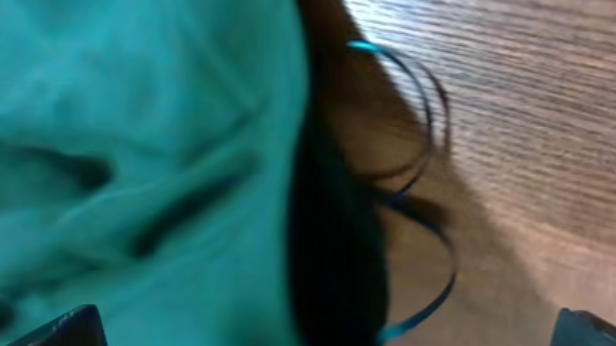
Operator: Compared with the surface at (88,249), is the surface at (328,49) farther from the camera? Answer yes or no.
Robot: No.
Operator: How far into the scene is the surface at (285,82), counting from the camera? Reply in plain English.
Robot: Approximately 6.2 inches.
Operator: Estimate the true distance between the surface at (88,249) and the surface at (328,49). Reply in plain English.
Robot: The distance is about 5.4 inches.
